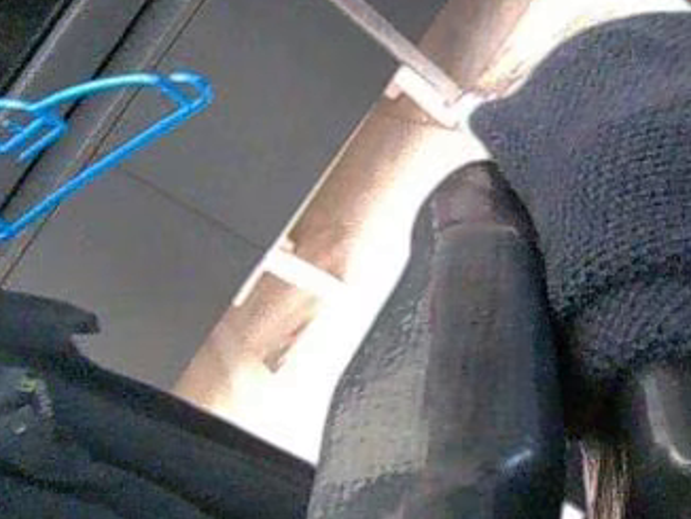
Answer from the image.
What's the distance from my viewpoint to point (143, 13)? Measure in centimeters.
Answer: 131.7 cm
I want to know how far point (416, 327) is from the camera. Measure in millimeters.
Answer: 64 mm
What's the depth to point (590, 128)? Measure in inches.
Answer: 2.9 in
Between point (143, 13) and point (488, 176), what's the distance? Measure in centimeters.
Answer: 132.1 cm
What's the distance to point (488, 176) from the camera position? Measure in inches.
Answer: 3.3 in
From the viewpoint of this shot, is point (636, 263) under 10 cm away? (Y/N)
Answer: Y
